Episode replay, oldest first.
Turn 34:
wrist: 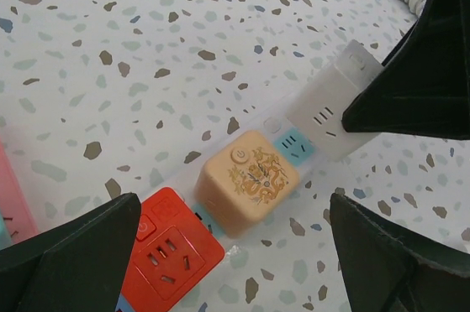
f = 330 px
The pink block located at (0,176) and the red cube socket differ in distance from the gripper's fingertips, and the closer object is the red cube socket.
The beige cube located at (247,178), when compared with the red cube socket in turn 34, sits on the right.
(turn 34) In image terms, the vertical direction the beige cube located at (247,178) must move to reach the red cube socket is down.
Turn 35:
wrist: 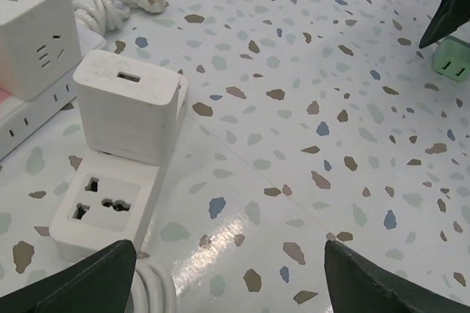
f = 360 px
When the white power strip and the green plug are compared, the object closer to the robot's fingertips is the white power strip.
